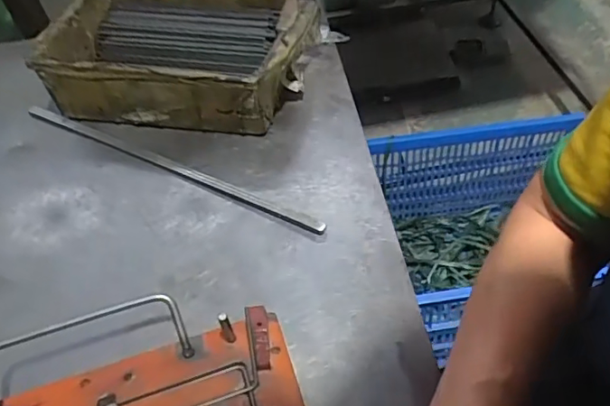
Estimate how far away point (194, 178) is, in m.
0.52
